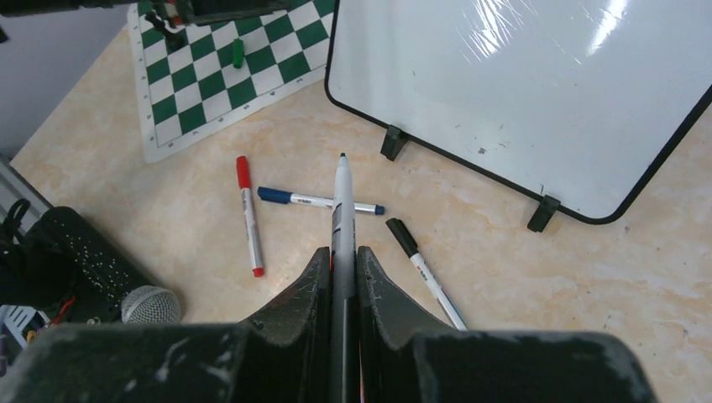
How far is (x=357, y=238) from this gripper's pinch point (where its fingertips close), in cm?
21.3

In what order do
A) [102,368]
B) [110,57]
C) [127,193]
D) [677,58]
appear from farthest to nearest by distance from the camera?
[110,57], [127,193], [677,58], [102,368]

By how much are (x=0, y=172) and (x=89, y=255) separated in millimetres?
284

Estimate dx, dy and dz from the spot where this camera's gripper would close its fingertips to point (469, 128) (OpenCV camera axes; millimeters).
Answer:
(103, -86, 168)

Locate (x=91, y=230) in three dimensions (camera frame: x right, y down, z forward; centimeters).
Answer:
(-31.2, 3.1, 42.2)

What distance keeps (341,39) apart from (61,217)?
386 millimetres

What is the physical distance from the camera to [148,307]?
34.3 centimetres

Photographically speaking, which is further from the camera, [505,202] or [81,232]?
[81,232]

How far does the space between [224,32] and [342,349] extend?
0.527 meters

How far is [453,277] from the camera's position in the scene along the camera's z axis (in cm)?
32.5

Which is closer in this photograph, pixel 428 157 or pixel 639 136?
pixel 639 136

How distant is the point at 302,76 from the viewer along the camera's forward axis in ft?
1.455

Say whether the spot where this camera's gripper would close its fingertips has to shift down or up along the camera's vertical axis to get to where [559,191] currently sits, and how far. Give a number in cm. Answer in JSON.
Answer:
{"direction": "up", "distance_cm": 3.0}

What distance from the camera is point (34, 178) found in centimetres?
50.9

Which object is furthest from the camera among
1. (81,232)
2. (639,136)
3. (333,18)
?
(81,232)

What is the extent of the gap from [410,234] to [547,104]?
0.158 m

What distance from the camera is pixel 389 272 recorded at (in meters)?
0.341

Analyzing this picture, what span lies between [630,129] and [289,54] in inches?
14.74

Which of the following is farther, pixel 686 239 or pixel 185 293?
pixel 185 293

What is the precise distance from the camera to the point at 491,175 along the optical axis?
0.322 m

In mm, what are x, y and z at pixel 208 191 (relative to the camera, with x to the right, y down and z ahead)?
(-173, -15, 425)

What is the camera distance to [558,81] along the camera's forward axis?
263 mm

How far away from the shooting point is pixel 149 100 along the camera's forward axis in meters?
0.500

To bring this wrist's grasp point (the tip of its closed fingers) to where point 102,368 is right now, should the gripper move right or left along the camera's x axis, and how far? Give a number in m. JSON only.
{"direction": "left", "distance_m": 0.018}

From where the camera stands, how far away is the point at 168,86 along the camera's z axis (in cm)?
49.9

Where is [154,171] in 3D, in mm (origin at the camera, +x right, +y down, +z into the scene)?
(-256, -41, 457)

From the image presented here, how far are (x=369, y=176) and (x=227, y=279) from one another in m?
0.183
